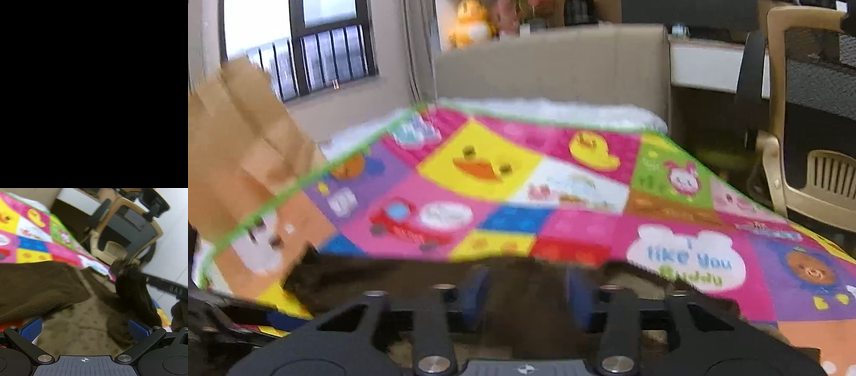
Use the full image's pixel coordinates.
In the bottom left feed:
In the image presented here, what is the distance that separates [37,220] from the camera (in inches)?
23.28

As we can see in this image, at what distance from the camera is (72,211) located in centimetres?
131.9

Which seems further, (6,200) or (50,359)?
(6,200)

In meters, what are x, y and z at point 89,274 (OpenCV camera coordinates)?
(-0.012, -0.020, 0.369)

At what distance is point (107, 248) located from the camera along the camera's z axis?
1013 millimetres

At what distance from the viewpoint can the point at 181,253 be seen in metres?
0.831

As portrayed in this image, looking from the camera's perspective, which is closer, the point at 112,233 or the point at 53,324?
the point at 53,324

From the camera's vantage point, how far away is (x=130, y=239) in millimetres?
1007

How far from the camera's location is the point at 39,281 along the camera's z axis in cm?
23.8

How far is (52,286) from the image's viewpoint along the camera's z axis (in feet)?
0.809

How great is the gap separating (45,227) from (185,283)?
901 millimetres

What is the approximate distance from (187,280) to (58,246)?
0.800 m

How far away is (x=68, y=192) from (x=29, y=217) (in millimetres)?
693

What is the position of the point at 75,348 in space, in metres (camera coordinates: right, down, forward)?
(-0.023, 0.085, 0.159)

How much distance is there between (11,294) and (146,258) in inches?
43.27

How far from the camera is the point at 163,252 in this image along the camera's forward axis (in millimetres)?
995
